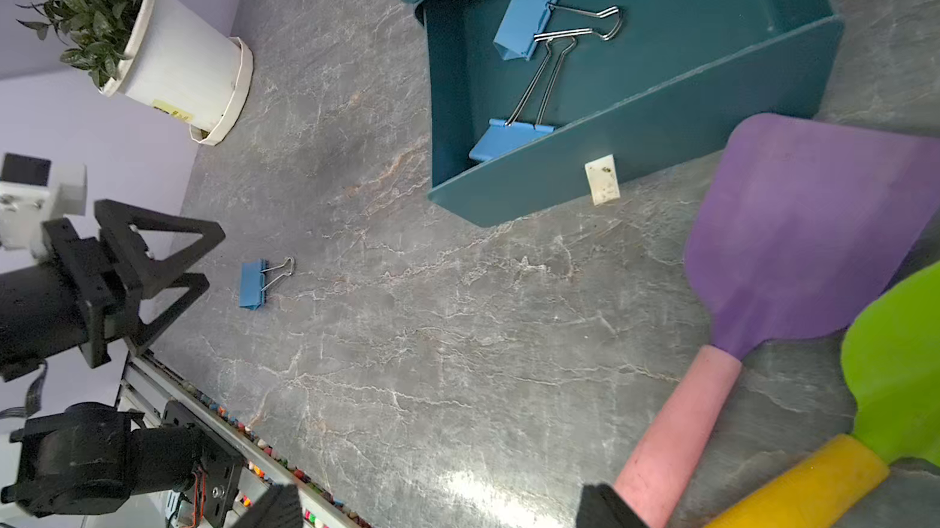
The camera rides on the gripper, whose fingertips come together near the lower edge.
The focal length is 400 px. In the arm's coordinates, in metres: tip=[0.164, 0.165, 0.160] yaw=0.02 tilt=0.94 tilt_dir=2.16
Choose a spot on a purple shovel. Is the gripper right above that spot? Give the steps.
Purple shovel: at (816, 224)
Going straight down, the gripper lands at: (607, 455)
Error right in the image ≈ 0.099 m
Error up in the image ≈ 0.092 m
Image right, in the arm's axes = (cos(yaw), sin(yaw)) = (cos(0.02), sin(0.02)) = (1.000, 0.020)
Image up, in the arm's axes = (-sin(yaw), cos(yaw)) = (-0.020, 1.000)
Move = error right · image right + error up · image up = 0.099 · (1.000, 0.020) + 0.092 · (-0.020, 1.000) = (0.097, 0.094) m
Goal = tip + move = (0.164, 0.165) + (0.097, 0.094) = (0.261, 0.259) m
Length of the move = √(0.097² + 0.094²) = 0.135 m
Lined up (within 0.02 m)? 0.135 ≥ 0.02, so no
